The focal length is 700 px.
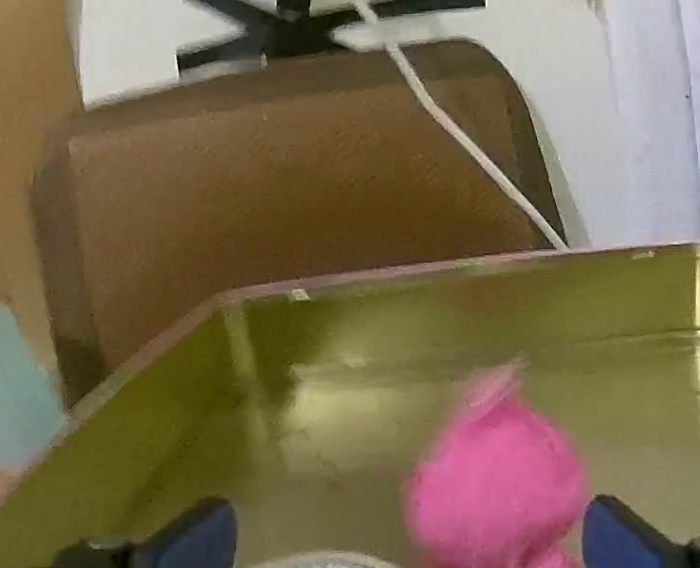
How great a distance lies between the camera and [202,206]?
16.49 inches

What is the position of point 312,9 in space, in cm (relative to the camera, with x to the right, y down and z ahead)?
(-2.7, -17.9, 43.3)

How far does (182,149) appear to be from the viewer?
1.363 ft

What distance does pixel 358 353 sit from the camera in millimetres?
354

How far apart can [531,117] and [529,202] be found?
0.056m

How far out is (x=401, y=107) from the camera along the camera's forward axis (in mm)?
416

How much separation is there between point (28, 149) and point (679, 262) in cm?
40.0

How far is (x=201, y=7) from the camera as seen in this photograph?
0.430m

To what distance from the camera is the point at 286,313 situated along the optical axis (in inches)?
13.92

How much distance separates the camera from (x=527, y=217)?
424 millimetres

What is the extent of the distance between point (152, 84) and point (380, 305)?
0.222m

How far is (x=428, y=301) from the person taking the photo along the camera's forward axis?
34.2cm

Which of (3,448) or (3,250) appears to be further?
(3,250)

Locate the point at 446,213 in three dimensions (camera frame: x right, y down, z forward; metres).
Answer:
(0.058, -0.044, 0.423)

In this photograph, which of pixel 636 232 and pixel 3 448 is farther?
pixel 636 232

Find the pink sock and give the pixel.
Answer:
[496,491]

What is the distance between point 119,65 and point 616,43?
12.78 inches
